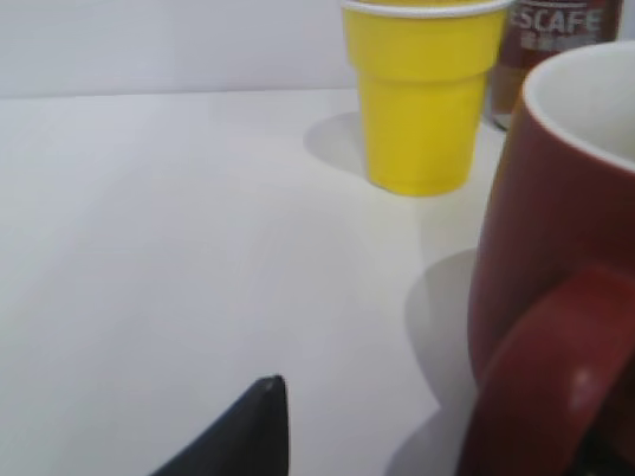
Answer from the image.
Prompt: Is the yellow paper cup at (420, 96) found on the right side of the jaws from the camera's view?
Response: yes

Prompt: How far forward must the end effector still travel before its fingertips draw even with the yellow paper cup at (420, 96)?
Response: 5.0 in

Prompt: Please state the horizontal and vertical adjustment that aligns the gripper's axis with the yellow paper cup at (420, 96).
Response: 0.5 in to the right, 2.2 in up

